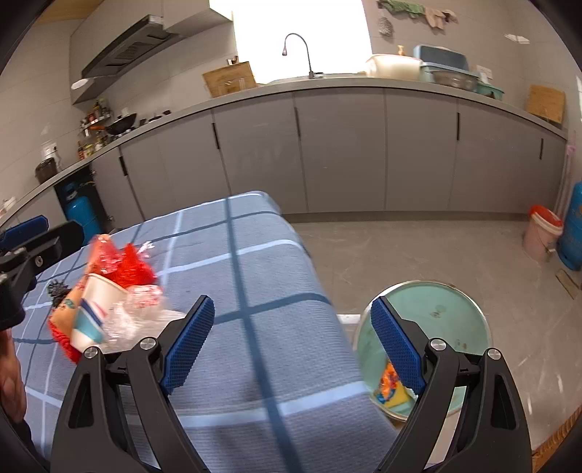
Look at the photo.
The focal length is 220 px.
Q: If you measured from the camera, would point (243, 182) or point (368, 275) be closer? Answer in a sentence.
A: Between point (368, 275) and point (243, 182), the nearer to the camera turns out to be point (368, 275).
Q: If you measured from the camera, would point (422, 357) or point (262, 110) be closer? Answer in a sentence.
A: Between point (262, 110) and point (422, 357), the nearer to the camera turns out to be point (422, 357).
Q: If you measured from the camera, would point (159, 209) or point (163, 236) be closer? Answer in a sentence.
A: Between point (163, 236) and point (159, 209), the nearer to the camera turns out to be point (163, 236).
Q: Give the 3D distance separating point (243, 182) and point (163, 236). Answer in a sentence.
A: The vector from point (243, 182) to point (163, 236) has a length of 0.865 metres.
Q: Point (294, 389) closer than 0.3 metres to the lens? Write 1 for yes and 0 for no.
A: 1
Q: Not the pixel distance, the real one: how far is point (368, 275) from point (159, 209)? Answer in a sentence.
A: Going straight from point (368, 275) to point (159, 209) covers 1.372 metres.
Q: In the actual world, point (262, 110) is how far from point (422, 357)? Answer in a sentence.
A: The segment joining point (262, 110) and point (422, 357) has a length of 1.108 metres.
